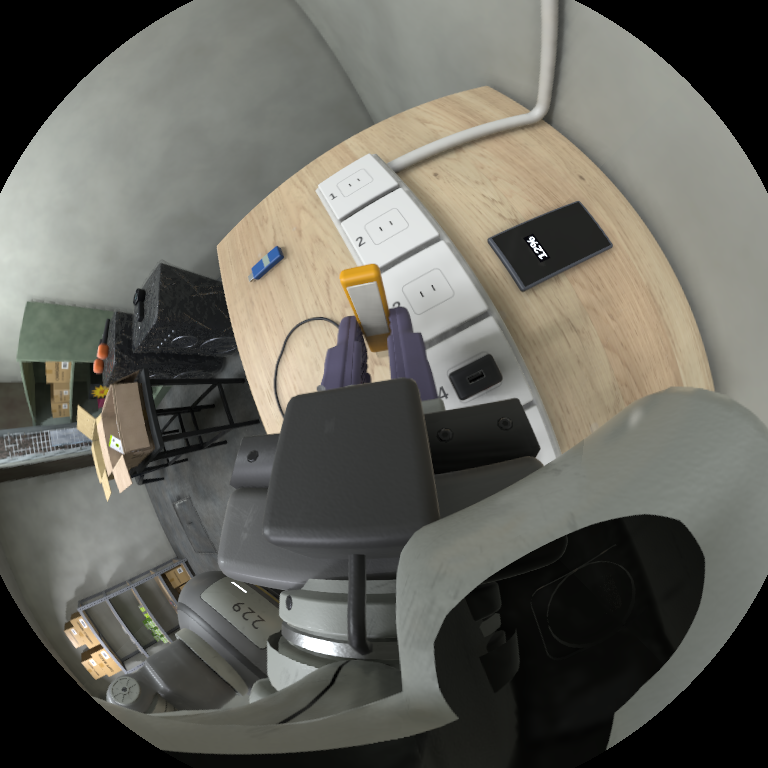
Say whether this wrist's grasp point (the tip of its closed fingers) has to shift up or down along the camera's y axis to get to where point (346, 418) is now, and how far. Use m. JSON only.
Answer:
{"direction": "down", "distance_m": 0.039}

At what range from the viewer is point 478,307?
21.3 centimetres

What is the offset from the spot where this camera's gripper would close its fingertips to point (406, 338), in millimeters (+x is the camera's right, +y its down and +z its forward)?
(14, 11, -36)

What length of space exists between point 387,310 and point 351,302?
2.1 centimetres

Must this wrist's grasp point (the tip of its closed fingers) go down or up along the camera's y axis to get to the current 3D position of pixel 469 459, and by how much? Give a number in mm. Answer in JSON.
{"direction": "down", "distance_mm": 52}

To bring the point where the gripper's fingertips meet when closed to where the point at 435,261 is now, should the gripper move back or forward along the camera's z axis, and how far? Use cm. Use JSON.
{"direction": "forward", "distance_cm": 6.9}

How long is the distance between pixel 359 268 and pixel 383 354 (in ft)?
0.27

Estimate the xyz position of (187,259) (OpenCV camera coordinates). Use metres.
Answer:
(-1.342, -0.850, 1.261)

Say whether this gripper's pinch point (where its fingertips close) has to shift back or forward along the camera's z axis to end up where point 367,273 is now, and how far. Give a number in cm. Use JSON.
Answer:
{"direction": "back", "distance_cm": 4.7}

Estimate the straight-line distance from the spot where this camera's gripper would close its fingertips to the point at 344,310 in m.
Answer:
0.16

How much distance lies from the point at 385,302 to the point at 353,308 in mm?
17

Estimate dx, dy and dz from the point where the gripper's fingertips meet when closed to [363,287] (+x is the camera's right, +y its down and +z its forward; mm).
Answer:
(-6, -12, -42)

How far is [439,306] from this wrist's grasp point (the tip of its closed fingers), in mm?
96

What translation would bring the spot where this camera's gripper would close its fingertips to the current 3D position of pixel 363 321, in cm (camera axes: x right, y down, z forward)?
(-0.7, -0.2, -1.6)

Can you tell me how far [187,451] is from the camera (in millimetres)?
1256

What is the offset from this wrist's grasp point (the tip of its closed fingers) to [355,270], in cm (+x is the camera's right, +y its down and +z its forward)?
(-0.9, -1.9, -4.6)

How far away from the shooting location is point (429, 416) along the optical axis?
7.4 centimetres

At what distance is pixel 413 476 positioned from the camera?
0.04 m

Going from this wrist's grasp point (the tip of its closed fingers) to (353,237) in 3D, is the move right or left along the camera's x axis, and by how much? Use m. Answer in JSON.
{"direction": "left", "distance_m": 0.029}

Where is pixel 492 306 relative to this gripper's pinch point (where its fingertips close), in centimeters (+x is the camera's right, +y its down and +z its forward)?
(10.5, -3.9, 6.4)
